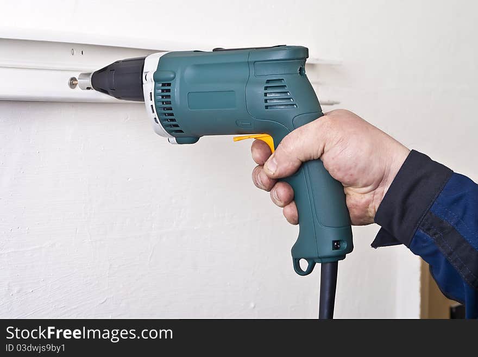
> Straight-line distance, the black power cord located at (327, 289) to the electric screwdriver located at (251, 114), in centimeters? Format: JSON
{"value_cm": 19.8}
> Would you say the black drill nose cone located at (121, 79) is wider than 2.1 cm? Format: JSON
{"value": true}
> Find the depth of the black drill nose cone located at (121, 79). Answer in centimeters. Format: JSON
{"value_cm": 84.1}
